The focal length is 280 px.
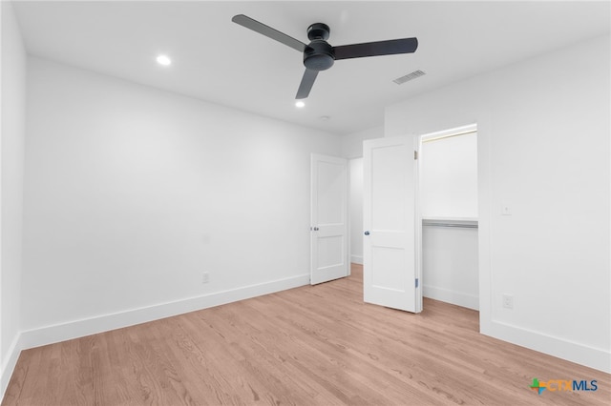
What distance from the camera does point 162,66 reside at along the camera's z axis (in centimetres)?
281

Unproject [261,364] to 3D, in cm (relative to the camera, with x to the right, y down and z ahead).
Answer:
(-36, 132, 228)

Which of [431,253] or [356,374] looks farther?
[431,253]

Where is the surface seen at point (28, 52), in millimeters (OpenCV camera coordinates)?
(-2553, -1384, 2574)

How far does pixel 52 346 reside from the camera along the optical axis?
102 inches

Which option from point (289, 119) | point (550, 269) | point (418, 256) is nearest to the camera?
point (550, 269)

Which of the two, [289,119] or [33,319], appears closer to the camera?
[33,319]

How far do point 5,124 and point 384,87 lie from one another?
338cm

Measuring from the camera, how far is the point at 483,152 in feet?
9.57

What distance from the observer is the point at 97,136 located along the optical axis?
2.92m

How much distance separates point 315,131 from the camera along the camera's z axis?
16.5ft

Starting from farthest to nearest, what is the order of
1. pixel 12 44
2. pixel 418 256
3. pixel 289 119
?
pixel 289 119
pixel 418 256
pixel 12 44

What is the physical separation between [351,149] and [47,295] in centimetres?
469

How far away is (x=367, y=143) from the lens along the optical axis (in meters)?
3.82

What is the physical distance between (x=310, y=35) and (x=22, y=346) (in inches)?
144

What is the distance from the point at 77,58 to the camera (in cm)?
266

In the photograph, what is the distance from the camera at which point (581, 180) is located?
2346mm

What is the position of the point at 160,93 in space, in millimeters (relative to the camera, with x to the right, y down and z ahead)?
(-1729, -1307, 3344)

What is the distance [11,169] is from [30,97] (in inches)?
36.7

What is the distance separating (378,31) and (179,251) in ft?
10.3

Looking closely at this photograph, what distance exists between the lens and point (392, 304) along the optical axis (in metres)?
3.54

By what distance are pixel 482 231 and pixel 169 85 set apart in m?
3.81

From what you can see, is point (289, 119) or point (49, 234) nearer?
point (49, 234)
